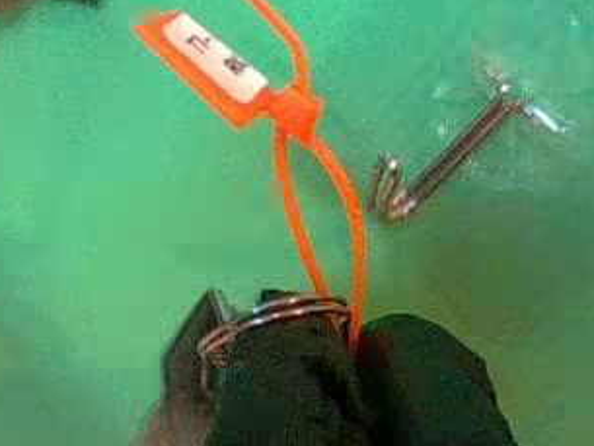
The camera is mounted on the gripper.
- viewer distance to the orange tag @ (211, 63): 101 mm
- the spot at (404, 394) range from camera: 80 mm
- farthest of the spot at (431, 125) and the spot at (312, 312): The spot at (431, 125)
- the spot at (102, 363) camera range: 166 mm
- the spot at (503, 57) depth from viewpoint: 115 mm
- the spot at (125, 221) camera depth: 156 mm
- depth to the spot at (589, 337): 113 mm
